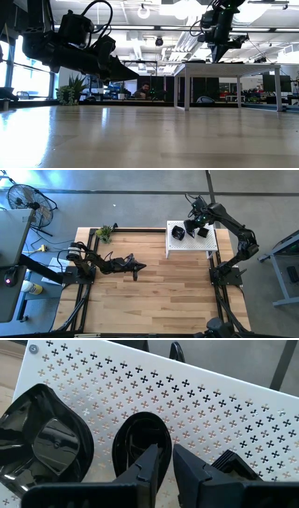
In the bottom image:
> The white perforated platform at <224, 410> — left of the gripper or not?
No.
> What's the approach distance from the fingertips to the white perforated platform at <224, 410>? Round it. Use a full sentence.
Along where the gripper points, the separation between its tips and the white perforated platform at <224, 410> is 2in.
